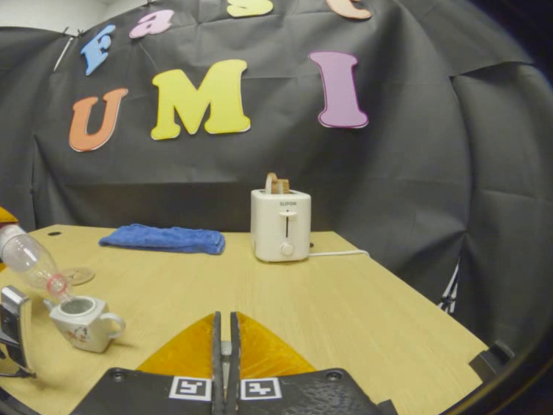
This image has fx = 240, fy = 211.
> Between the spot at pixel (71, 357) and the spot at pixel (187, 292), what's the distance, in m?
Estimated: 0.236 meters.
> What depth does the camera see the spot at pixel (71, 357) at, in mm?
It's roughly 130 millimeters from the lens.
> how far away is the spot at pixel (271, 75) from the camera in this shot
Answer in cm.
It's roughly 66.7 centimeters from the lens.
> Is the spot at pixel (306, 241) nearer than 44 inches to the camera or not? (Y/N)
Y.
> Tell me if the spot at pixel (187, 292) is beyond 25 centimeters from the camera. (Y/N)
Y.
